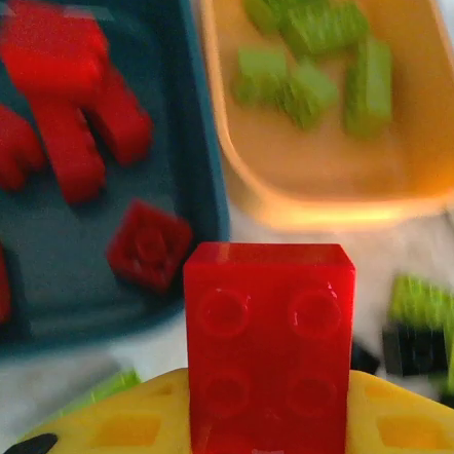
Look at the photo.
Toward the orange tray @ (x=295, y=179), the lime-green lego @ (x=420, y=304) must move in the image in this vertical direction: up.
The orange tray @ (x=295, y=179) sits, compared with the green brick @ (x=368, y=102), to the left in the photo.
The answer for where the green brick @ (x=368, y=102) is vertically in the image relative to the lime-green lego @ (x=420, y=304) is up.
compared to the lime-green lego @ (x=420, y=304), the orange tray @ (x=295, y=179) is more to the left in this shot.
